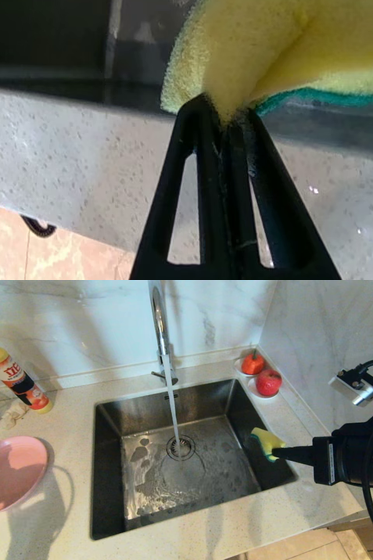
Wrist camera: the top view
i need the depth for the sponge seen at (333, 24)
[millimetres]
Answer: 125mm
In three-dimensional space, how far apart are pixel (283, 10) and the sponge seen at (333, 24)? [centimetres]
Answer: 1.3cm
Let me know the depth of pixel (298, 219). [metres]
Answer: 0.094m
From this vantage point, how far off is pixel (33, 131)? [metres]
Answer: 0.410m
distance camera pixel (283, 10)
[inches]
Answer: 4.8in
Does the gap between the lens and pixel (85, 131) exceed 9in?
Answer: yes
